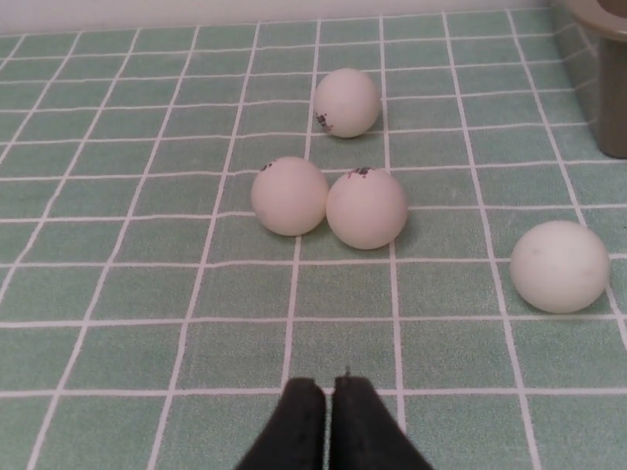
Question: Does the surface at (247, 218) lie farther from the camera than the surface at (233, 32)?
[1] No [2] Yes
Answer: [1]

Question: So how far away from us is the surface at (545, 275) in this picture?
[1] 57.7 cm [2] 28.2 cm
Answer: [2]

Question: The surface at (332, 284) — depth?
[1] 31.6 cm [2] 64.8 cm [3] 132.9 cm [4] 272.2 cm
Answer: [1]

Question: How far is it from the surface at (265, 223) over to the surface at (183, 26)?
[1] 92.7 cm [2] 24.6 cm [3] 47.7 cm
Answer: [2]

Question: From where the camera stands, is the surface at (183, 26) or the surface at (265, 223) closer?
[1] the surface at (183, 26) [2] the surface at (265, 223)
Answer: [2]

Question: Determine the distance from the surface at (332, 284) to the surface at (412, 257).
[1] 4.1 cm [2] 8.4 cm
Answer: [1]

